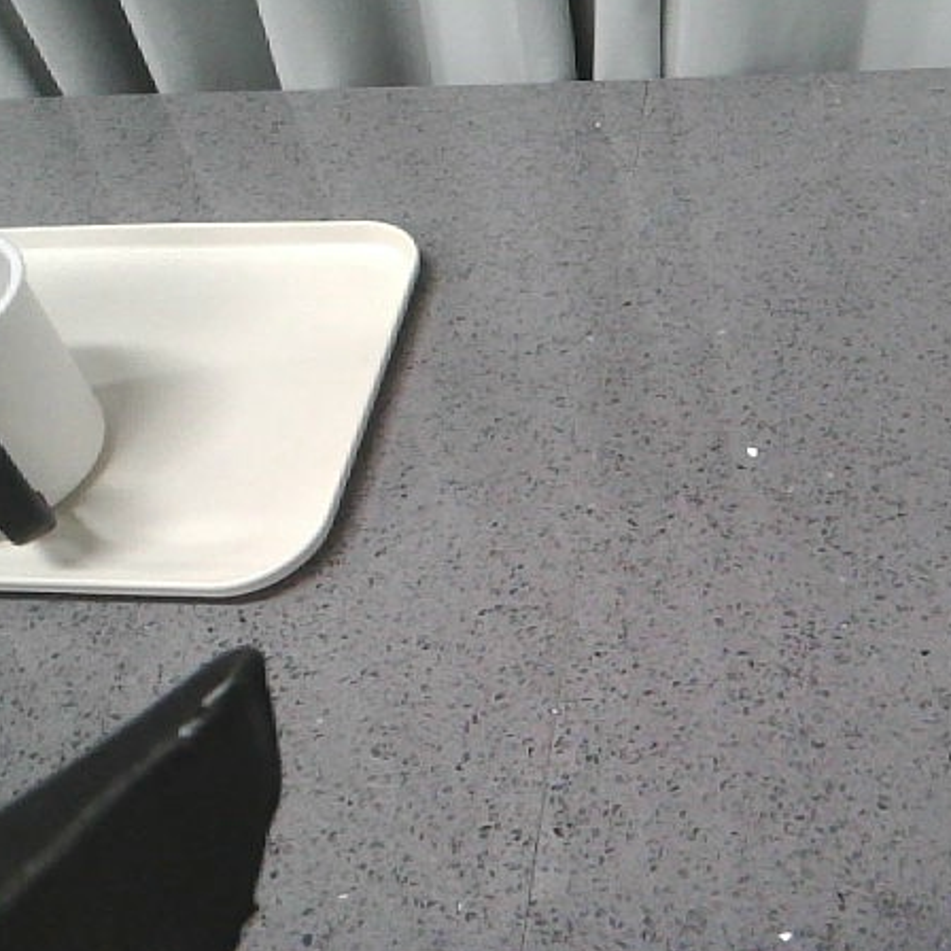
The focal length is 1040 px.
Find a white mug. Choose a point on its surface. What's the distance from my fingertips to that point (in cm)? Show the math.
Where the fingertips would meet: pixel (642, 714), depth ≈ 11.7 cm
White mug: pixel (20, 408), depth ≈ 38.4 cm
Ahead = object depth − fingertip depth = 38.4 − 11.7 = 26.7 cm
Right of the fingertips ≈ -22.0 cm
Down from the fingertips ≈ -3.9 cm
Straight-line distance = √(ahead² + right² + down²) = √(26.7² + (-22.0)² + (-3.9)²) = 34.8 cm
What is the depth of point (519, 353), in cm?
46.3
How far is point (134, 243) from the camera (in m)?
0.538
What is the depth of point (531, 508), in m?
0.400
